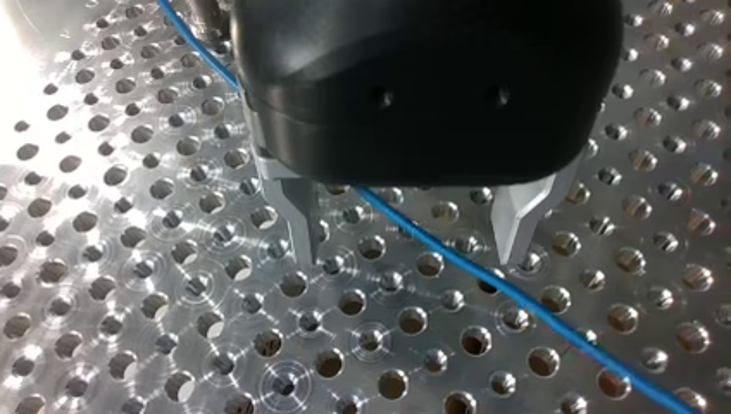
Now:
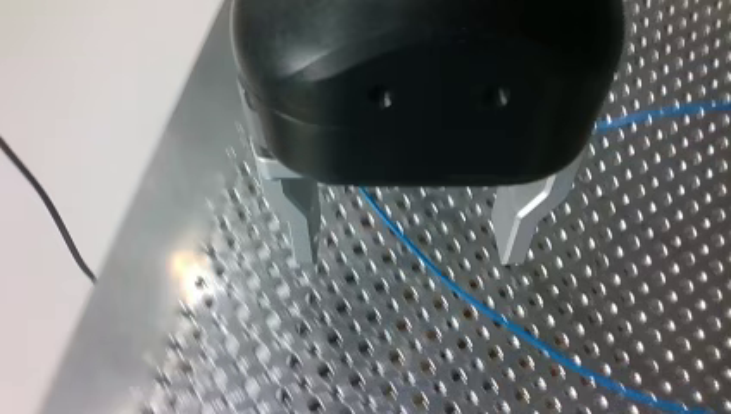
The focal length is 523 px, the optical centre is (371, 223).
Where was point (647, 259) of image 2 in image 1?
out of view
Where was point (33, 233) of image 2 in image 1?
out of view
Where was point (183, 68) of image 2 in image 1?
out of view
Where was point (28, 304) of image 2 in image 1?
out of view
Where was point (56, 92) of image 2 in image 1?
out of view
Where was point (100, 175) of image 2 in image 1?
out of view
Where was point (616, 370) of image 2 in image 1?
out of view
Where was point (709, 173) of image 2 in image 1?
out of view
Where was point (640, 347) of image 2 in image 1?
out of view
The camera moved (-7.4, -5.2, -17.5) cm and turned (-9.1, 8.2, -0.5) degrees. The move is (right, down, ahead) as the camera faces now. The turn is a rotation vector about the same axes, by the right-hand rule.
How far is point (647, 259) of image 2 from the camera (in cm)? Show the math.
Match in image 1: out of view, so can't triangulate
Depth by eye ~ 36.3 cm
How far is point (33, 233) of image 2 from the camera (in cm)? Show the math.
Match in image 1: out of view, so can't triangulate
Depth by eye ~ 33.4 cm
